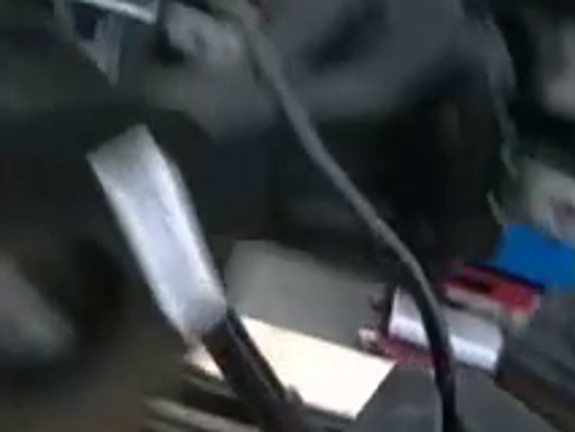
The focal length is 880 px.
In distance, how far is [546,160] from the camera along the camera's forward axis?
0.174 metres

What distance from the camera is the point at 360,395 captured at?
2.107 ft

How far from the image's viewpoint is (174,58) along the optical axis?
161mm

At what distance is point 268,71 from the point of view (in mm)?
165

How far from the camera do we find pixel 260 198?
0.166m

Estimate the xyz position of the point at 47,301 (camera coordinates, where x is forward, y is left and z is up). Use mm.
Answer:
(117, 31, -11)

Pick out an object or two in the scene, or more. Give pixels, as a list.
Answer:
- black strand [395, 244]

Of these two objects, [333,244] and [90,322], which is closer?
[90,322]

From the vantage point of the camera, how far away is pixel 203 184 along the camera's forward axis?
154 mm

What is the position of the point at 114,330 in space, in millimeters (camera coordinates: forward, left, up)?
(124, 24, -16)

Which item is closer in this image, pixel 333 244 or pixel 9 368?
pixel 9 368

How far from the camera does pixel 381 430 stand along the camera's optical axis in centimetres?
8.4

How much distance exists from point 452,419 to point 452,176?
92 millimetres

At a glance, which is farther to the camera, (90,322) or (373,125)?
(373,125)

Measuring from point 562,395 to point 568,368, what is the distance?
0.055 ft

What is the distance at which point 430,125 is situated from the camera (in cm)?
17.1

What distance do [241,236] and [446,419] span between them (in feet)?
0.260

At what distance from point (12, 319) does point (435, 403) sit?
0.056 m
